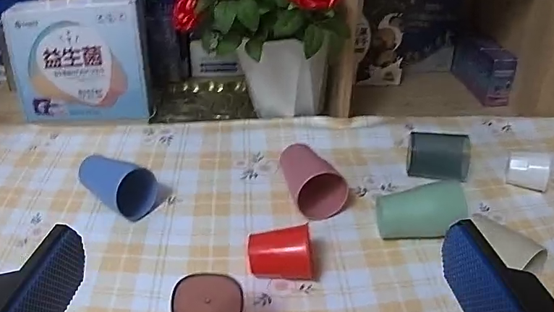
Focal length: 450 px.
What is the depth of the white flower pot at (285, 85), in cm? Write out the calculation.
Physical size ≈ 13.2 cm
Edge pixels: (247, 81), (325, 74)
Size in pixels = √((325 − 247)² + (81 − 74)²) = 78 px
Distance = focal length × physical size / size in pixels = 450 × 13.2 / 78 = 76.2 cm
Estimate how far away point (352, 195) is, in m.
0.590
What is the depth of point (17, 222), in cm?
52.4
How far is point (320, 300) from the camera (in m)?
0.434
